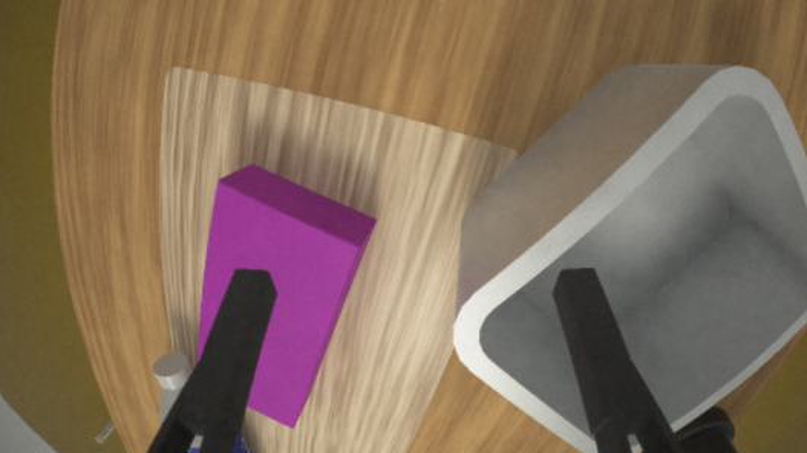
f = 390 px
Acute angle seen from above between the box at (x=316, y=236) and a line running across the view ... 68°
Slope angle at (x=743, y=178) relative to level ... 90°
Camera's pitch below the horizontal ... 66°
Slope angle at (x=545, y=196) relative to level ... 90°
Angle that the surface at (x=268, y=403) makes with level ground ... 0°
